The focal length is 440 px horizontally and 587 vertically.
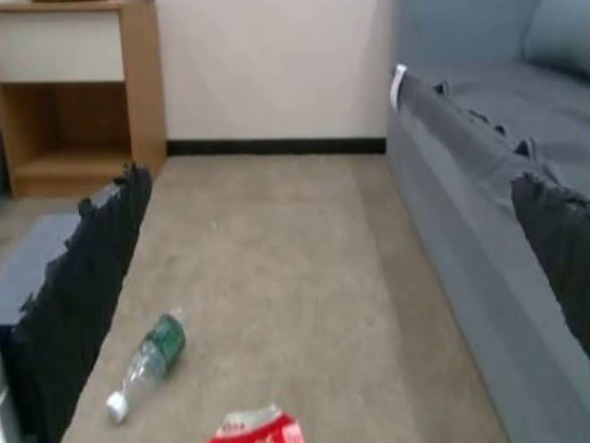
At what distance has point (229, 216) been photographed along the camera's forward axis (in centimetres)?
123.4

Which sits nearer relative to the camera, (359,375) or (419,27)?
(359,375)

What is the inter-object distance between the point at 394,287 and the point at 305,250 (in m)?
0.238

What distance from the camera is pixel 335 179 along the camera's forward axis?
143.1cm

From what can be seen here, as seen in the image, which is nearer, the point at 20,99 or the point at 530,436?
the point at 530,436

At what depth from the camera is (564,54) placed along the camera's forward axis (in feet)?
3.622

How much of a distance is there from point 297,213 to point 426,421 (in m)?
0.645

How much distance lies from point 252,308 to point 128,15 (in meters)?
0.766

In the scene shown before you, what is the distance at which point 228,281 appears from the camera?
3.256 feet

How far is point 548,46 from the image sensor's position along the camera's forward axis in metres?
1.173

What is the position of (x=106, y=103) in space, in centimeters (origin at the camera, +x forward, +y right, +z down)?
(152.3, -66.9, -31.5)

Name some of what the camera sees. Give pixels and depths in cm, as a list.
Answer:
- green-labelled bottle [149, 364]: 72.7 cm
- red-white snack packet [255, 439]: 61.5 cm

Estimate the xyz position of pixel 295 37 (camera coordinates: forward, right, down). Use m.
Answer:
(1.512, 0.001, -0.490)

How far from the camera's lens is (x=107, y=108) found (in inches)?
60.12

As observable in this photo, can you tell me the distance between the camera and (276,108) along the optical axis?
1.582 metres

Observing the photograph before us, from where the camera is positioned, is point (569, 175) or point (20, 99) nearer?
point (569, 175)

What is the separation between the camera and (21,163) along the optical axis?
1.328 meters

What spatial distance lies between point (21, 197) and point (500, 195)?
4.338 ft
